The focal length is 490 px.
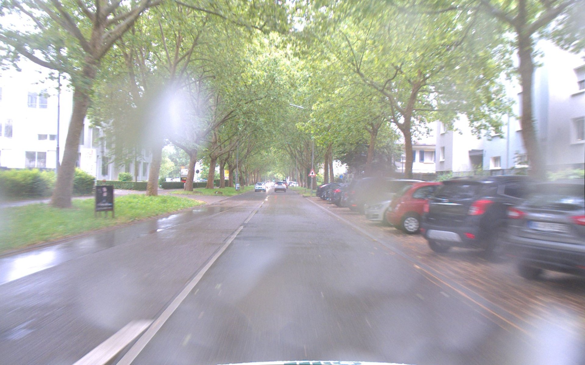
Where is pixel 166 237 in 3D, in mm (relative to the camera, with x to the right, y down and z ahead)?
(-3819, 1613, 14358)

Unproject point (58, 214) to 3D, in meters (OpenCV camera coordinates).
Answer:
(-9.21, 1.28, 18.95)

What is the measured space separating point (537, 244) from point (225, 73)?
30.6 metres

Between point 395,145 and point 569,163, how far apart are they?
1347 inches

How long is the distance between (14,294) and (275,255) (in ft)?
17.2

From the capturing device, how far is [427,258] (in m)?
10.1

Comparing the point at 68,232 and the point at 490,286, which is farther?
the point at 68,232

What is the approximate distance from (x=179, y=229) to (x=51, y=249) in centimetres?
490

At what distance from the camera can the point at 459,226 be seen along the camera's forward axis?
9.76 m

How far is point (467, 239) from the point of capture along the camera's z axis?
9.49 m

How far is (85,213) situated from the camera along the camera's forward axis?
1991cm

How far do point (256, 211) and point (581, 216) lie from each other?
21503 mm

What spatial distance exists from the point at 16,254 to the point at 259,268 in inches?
228

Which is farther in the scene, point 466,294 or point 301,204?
point 301,204

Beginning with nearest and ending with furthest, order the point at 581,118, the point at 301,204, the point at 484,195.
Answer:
the point at 484,195, the point at 581,118, the point at 301,204

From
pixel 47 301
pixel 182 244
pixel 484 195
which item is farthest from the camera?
pixel 182 244

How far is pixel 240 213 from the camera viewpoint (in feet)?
84.3

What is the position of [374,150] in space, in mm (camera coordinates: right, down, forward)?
(8390, -3069, 53639)

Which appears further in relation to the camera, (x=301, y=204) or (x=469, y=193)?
(x=301, y=204)

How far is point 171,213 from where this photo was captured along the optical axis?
2415 cm

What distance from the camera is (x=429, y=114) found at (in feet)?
126

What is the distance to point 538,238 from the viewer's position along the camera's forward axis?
703 centimetres

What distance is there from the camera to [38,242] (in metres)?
12.2
